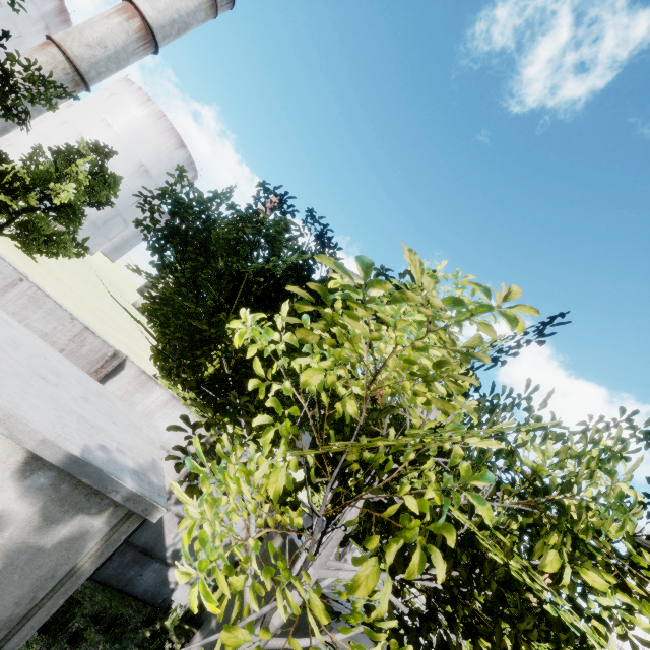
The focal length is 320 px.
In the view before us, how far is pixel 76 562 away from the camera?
3.27 m

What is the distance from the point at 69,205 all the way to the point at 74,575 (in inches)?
541

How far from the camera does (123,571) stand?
7.05m

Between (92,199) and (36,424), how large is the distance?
13.8 meters

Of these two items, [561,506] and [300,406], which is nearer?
[561,506]

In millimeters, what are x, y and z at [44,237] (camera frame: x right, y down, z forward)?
(-10585, -3311, 12250)

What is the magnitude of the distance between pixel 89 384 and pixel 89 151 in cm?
1291

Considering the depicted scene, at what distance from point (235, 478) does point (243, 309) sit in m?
1.26

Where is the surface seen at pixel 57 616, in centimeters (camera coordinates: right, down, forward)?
(-440, 480, 534)

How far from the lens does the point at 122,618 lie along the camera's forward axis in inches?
261

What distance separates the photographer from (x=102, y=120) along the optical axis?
70.7 m

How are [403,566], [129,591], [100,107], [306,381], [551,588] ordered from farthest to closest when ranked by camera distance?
[100,107], [129,591], [551,588], [403,566], [306,381]

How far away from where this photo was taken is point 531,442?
10.5 feet

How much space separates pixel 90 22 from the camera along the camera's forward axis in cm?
3934

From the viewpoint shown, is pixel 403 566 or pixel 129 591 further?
pixel 129 591

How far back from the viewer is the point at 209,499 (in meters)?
2.01

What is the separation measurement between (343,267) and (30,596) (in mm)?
4408

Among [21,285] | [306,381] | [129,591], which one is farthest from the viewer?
[129,591]

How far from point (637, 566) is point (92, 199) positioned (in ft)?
57.9

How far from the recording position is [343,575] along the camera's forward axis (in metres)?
3.99

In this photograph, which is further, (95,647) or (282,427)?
(95,647)

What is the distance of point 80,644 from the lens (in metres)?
5.50

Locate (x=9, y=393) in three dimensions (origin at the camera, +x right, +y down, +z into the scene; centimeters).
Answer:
(-291, 63, 300)
